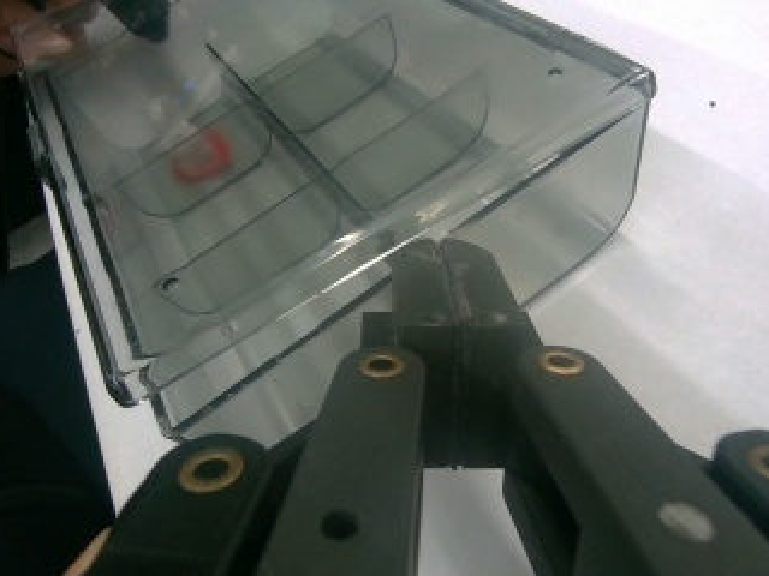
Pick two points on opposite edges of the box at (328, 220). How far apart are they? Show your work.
Actual span ≈ 15.0 cm
Opposite edges: (66, 220), (618, 220)
Span in pixels = 618 - 66 = 552 px
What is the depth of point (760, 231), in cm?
13.5
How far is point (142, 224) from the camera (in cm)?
19.1
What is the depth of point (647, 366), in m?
0.123
